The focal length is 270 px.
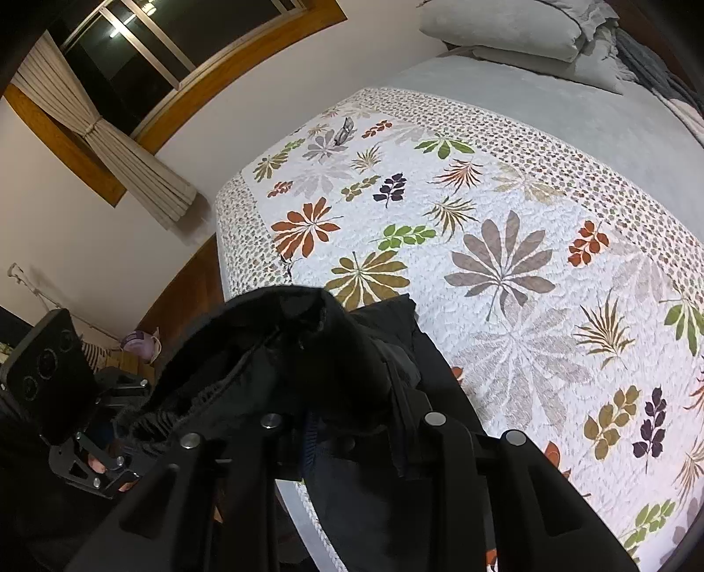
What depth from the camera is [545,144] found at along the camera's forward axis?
1.340 feet

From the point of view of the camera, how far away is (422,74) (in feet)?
2.478

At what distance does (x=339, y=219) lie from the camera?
54.0 cm

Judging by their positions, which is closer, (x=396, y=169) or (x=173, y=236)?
(x=396, y=169)

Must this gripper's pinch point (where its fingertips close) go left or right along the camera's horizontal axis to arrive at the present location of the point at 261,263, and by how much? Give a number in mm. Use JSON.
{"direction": "left", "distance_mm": 200}

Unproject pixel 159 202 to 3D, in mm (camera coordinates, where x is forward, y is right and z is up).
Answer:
(1081, -996, 511)

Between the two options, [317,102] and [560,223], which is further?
[317,102]

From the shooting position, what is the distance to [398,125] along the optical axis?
63.5 centimetres

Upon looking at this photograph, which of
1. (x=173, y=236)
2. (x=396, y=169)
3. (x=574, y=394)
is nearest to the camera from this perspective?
(x=574, y=394)

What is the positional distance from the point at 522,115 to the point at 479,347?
2.026 feet

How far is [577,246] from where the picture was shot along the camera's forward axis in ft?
1.011

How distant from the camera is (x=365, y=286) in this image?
43.6cm

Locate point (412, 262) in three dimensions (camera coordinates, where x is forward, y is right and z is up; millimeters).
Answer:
(427, 100, 61)

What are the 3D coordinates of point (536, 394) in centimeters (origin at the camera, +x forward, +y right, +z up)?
(25.1, 22.0, -11.1)

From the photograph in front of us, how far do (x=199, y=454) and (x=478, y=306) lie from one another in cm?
36.5

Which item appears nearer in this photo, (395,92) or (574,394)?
(574,394)

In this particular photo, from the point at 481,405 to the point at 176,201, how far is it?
4.970 feet

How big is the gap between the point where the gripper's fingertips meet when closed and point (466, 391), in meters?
0.232

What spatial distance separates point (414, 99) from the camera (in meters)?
0.676

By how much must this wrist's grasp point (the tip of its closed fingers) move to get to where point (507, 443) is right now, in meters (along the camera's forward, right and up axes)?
(-0.060, 0.051, -0.011)

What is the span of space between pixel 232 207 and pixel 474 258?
71.4 centimetres

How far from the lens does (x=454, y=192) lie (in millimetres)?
470

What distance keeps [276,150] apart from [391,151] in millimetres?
472

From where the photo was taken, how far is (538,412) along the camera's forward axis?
0.239 m

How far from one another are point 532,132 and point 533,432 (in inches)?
24.47

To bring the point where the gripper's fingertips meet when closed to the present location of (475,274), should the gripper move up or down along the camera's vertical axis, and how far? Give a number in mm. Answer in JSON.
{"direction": "up", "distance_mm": 75}

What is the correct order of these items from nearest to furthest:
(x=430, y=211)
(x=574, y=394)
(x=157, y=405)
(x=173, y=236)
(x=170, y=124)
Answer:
(x=157, y=405) → (x=574, y=394) → (x=430, y=211) → (x=170, y=124) → (x=173, y=236)
